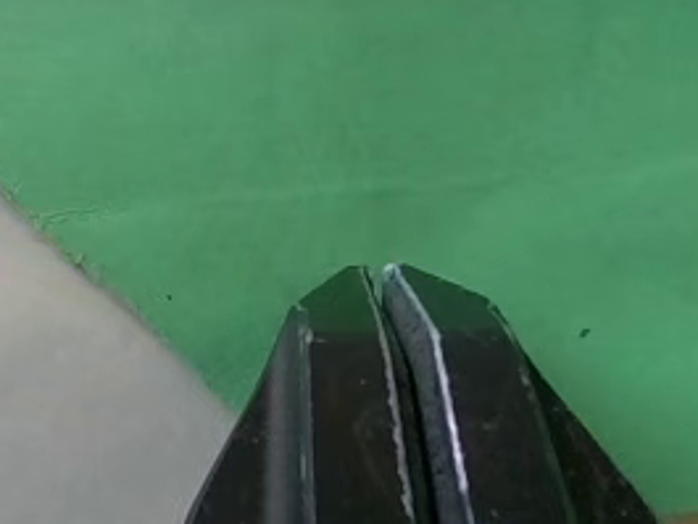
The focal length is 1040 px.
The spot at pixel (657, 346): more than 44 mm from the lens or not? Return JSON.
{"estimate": true}
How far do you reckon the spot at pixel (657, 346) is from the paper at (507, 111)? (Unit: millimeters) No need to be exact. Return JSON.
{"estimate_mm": 30}
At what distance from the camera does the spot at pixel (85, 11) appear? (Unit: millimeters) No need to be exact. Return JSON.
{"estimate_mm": 121}
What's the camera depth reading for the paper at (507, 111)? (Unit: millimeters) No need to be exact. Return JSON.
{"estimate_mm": 114}
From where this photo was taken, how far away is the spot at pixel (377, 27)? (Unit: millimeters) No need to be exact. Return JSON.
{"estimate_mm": 119}
